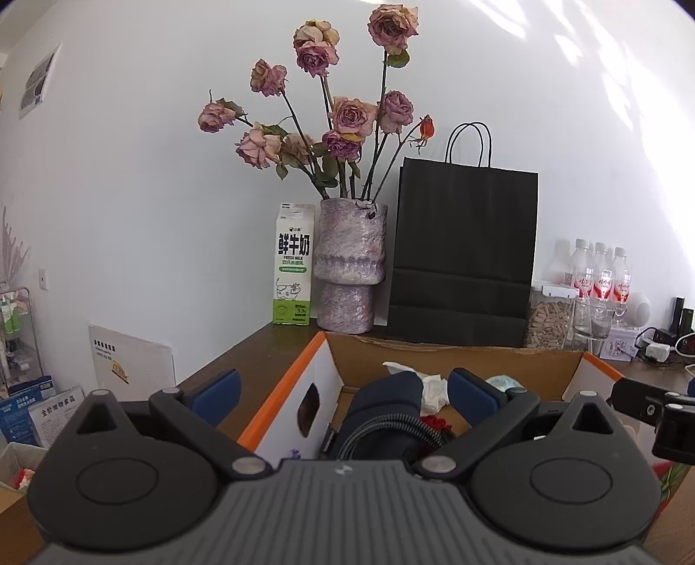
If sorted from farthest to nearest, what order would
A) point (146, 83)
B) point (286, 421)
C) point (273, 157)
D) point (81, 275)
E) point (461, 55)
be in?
point (81, 275), point (146, 83), point (461, 55), point (273, 157), point (286, 421)

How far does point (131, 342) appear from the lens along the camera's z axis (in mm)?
840

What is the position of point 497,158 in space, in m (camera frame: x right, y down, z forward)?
(0.321, -0.278, 0.590)

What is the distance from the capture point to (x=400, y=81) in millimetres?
597

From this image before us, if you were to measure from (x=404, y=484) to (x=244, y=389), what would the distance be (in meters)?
0.339

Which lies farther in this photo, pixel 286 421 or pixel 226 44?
pixel 226 44

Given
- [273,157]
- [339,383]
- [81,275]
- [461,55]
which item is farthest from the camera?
[81,275]

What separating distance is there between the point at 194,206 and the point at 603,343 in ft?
3.164

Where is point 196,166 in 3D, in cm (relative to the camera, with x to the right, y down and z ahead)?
(-37.4, -31.3, 71.4)

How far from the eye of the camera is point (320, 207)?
0.634 m

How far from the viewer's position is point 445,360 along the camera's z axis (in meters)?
0.343

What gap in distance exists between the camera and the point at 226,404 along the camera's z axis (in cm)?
11.6

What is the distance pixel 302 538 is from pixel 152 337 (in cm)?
96.3

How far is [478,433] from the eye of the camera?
0.227ft

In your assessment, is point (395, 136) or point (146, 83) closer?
point (395, 136)

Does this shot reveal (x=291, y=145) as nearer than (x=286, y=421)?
No

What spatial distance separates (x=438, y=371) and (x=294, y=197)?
496mm

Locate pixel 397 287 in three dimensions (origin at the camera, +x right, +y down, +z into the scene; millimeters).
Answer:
(92, -5, 560)

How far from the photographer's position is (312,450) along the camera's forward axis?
9.14 inches

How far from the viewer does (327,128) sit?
2.106ft

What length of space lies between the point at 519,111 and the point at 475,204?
0.947 ft

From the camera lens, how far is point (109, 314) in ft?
2.781

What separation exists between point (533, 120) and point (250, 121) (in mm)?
651
